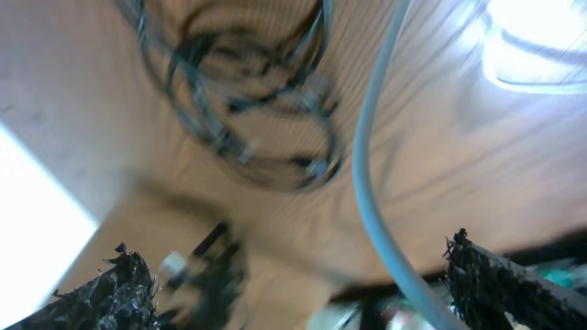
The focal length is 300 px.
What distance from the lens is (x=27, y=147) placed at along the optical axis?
1.769 ft

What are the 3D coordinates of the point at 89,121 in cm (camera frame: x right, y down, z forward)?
(-26.1, -5.5, 38.2)

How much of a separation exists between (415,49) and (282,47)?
86mm

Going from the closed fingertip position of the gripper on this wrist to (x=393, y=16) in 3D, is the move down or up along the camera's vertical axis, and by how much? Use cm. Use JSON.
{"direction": "up", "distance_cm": 11.8}

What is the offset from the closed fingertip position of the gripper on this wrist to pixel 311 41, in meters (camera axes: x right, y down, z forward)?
(0.014, -0.115, 0.101)

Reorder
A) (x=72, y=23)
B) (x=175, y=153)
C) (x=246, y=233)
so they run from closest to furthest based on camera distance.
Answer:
(x=72, y=23) → (x=175, y=153) → (x=246, y=233)

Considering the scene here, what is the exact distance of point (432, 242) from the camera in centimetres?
36.3

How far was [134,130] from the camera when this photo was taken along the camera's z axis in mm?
365

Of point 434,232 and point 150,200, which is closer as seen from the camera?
point 434,232

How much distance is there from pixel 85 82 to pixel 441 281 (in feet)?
1.74

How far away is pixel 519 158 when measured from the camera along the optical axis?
0.22 m

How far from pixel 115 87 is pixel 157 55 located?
89 mm

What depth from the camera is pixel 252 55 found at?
8.62 inches

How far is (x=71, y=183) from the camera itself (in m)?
0.65

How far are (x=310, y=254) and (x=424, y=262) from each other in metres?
0.19

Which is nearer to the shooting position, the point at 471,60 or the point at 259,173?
the point at 471,60

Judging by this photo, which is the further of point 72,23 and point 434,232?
point 434,232

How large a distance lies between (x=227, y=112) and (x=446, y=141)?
19.0 centimetres

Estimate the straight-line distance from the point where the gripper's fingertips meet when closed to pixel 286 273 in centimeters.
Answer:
63.5

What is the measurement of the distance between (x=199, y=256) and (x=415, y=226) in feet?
1.03

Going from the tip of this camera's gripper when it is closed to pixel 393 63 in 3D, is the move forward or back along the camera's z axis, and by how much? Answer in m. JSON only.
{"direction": "forward", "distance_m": 0.095}

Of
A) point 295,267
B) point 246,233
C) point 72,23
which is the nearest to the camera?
point 72,23

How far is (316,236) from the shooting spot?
0.46 meters

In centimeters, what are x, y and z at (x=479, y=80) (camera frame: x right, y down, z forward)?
(11.6, -5.1, 18.1)

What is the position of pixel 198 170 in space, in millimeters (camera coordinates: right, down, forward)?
(-123, 8, 397)

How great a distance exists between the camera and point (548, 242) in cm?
29.2

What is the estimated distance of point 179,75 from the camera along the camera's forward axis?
26.0 cm
